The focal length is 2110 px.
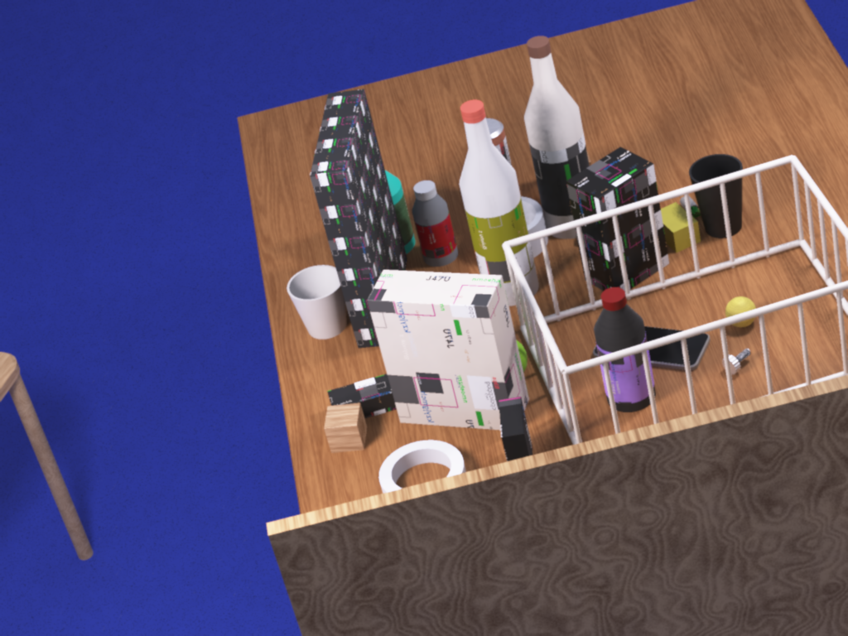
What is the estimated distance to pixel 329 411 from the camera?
2.702 meters

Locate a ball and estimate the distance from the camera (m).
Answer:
[739, 307], 2.712 m

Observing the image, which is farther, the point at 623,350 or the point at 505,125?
the point at 505,125

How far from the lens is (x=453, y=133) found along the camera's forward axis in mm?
3230

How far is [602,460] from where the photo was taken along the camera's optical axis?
2264 millimetres

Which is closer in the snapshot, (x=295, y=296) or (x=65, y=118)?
(x=295, y=296)

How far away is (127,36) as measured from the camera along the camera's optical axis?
17.460ft

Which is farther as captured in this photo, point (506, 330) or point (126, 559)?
point (126, 559)

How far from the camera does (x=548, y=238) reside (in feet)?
9.752

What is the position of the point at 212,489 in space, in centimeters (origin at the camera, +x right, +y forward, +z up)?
(-39.1, 390.0, -31.8)

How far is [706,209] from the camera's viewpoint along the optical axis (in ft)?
9.400

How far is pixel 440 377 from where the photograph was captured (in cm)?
264.5

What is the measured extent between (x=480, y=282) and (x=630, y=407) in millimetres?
254

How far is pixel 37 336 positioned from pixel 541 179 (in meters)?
1.775

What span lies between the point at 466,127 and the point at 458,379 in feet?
1.098

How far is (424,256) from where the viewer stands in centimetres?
297.4

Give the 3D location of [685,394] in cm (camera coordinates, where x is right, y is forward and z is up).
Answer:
(32.9, 265.7, -9.6)

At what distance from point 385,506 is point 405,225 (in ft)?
2.641
